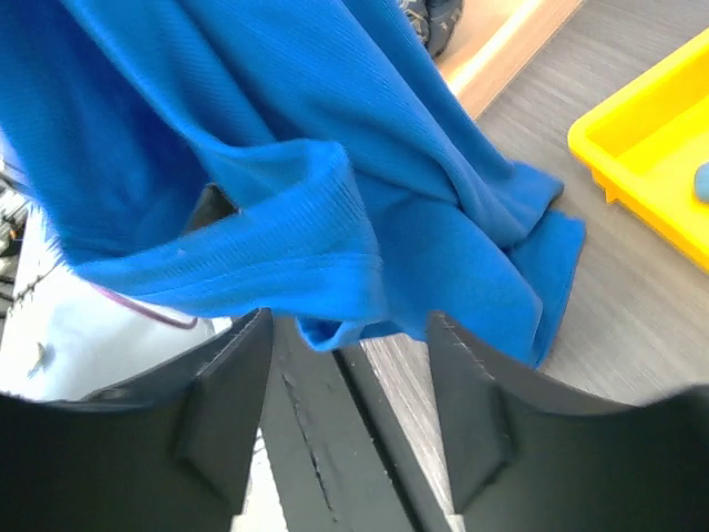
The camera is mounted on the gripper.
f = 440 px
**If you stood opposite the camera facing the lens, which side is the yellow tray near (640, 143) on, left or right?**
Left

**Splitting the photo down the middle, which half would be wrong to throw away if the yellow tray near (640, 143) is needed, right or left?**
Right

